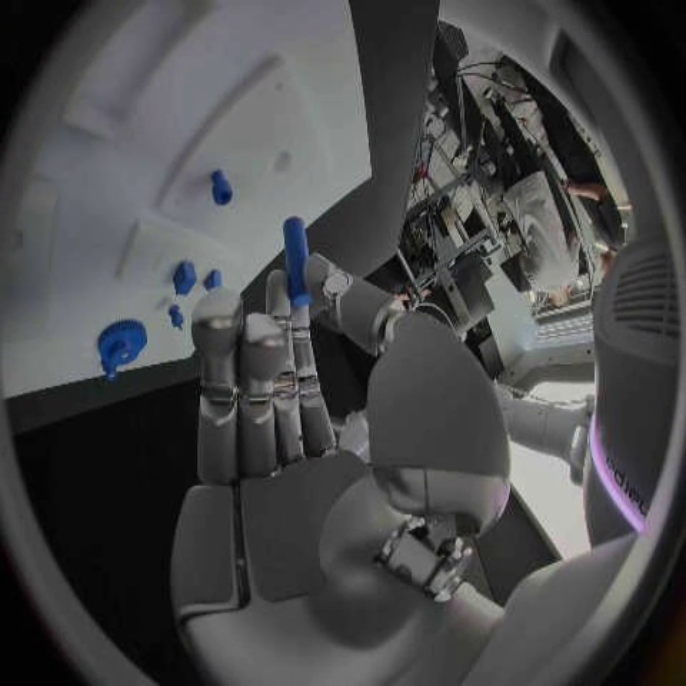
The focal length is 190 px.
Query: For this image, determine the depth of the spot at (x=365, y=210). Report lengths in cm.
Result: 27.5 centimetres
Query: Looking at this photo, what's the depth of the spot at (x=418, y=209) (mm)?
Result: 1054 millimetres
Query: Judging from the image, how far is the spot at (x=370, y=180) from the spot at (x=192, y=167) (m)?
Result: 0.205 metres
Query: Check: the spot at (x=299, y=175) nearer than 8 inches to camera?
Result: yes
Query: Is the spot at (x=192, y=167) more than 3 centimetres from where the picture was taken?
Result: yes
